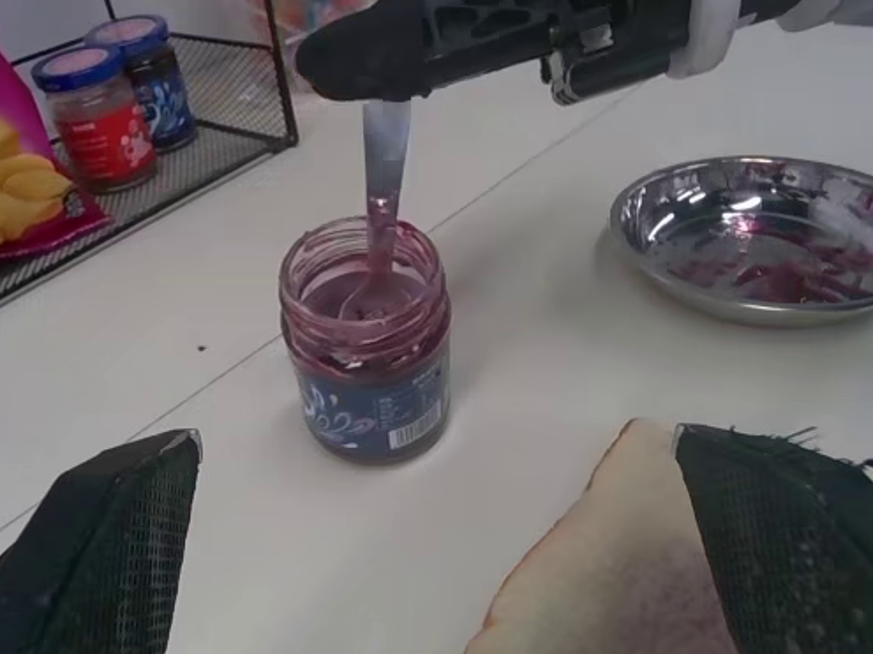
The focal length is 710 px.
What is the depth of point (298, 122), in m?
0.54
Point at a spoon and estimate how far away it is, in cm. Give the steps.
Location: (376, 297)
Edges: (373, 317), (399, 102)
Span in the image = √((399 − 373)² + (317 − 102)²) = 217 px
Real span ≈ 7.0 cm
Depth = focal length × real span ÷ span in the image = 710 × 7.0 ÷ 217 = 22.9 cm
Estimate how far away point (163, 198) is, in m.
0.46
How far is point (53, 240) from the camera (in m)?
0.42
